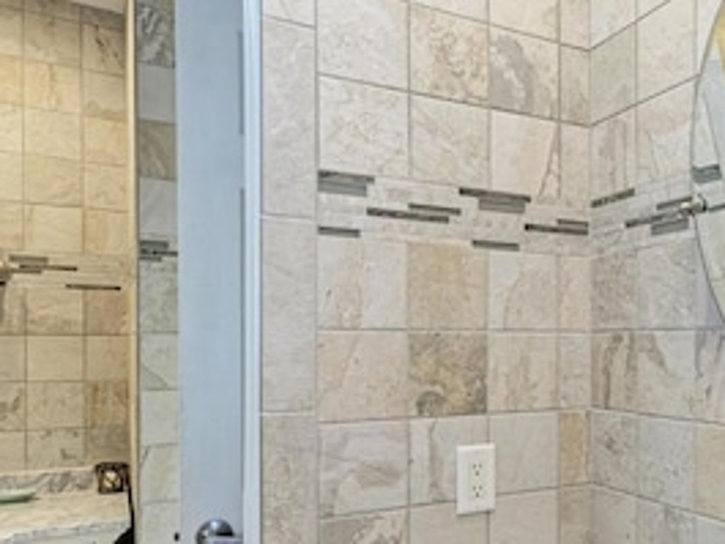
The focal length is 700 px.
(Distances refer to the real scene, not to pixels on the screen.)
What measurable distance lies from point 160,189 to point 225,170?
0.45 meters

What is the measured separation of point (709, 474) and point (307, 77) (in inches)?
35.3

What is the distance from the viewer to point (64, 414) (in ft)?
8.25

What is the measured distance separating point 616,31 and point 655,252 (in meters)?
0.44

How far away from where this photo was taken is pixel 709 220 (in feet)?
3.40

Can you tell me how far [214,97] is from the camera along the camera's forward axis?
5.63ft

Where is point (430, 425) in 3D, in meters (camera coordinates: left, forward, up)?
(-0.12, 1.21, -0.27)

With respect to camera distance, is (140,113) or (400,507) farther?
(140,113)

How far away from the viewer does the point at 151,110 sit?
6.88ft

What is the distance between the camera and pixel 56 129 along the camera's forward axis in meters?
2.60

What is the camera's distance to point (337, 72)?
122 centimetres

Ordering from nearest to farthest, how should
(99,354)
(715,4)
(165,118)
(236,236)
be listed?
(715,4)
(236,236)
(165,118)
(99,354)

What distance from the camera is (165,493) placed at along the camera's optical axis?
6.51 feet

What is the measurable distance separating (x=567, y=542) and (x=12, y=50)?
2239 millimetres

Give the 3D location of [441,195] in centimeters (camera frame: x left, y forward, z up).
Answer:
(-15, 125, 13)

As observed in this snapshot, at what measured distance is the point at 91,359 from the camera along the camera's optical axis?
2.56 meters

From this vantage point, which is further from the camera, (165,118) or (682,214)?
(165,118)

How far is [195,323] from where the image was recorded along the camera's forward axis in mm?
1609

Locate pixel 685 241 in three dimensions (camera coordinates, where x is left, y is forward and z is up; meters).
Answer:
(-0.54, 1.10, 0.06)

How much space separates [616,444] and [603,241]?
1.28 ft

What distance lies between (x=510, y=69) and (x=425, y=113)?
0.20 m

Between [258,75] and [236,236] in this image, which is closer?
[258,75]

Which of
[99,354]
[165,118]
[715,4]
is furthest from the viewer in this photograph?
[99,354]
